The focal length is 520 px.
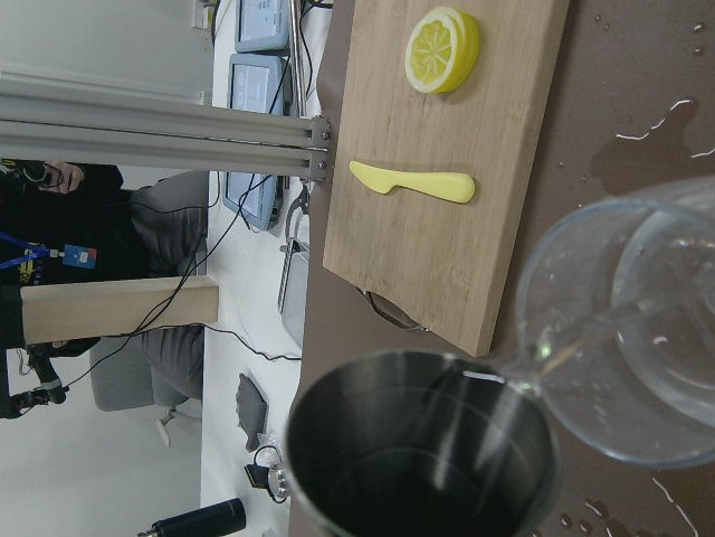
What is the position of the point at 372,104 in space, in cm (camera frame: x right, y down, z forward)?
(1.4, -15.8, 49.2)

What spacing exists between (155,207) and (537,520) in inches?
53.18

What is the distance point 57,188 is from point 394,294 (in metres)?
1.002

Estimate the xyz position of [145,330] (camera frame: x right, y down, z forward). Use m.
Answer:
(-0.472, 0.131, 1.157)

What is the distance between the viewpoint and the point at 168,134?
49.0 cm

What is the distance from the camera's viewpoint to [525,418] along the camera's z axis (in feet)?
0.643

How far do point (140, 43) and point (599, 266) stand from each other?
7.810 ft

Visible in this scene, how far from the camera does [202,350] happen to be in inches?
55.56

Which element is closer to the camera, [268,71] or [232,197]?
[268,71]

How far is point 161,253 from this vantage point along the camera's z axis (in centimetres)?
142.4

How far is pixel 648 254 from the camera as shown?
0.157m

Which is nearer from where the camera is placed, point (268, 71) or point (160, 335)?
point (268, 71)

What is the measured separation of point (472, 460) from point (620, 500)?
0.179 meters

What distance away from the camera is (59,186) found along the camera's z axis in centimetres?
115.3

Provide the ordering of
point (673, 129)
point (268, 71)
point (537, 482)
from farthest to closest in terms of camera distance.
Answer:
point (268, 71), point (673, 129), point (537, 482)

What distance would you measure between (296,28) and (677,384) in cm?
74.5

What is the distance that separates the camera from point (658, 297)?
6.36 inches

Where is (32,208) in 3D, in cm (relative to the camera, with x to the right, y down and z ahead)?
(-82.4, -16.0, 131.3)

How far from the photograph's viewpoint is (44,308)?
1035 millimetres

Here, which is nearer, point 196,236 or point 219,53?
point 219,53

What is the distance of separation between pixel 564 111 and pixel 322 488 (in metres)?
0.282

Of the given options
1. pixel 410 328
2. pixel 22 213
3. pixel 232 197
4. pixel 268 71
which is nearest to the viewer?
pixel 410 328

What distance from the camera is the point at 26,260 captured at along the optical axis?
132.7 cm
